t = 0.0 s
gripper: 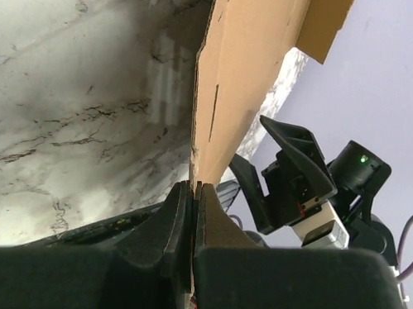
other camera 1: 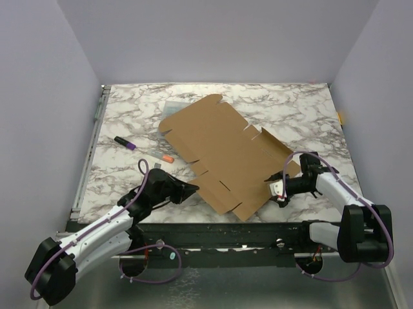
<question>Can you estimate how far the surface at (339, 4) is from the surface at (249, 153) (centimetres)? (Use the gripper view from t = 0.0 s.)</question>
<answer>roughly 38.3 cm</answer>
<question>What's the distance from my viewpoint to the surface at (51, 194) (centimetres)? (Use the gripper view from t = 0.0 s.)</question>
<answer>roughly 20.8 cm</answer>
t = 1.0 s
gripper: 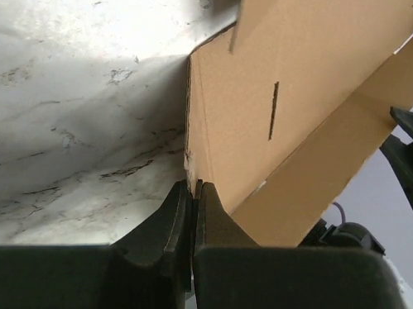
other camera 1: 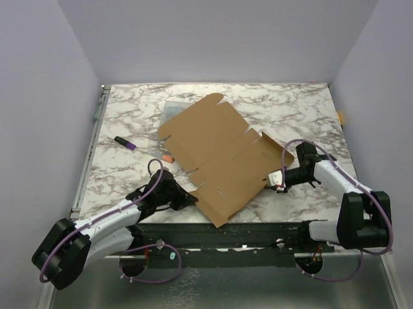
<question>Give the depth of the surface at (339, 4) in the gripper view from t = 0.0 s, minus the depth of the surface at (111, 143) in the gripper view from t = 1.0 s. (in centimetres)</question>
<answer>29.6 cm</answer>
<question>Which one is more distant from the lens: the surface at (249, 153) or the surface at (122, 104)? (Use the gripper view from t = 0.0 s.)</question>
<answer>the surface at (249, 153)</answer>
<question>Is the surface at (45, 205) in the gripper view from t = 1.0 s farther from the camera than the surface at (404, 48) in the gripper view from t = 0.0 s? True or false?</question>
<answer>false</answer>
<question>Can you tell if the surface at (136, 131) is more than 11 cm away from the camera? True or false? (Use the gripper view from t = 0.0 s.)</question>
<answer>true</answer>
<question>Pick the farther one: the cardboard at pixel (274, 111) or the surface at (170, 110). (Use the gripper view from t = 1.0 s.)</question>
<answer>the cardboard at pixel (274, 111)</answer>
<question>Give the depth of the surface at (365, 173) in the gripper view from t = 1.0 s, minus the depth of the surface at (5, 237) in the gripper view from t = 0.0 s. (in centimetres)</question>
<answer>54.4 cm</answer>
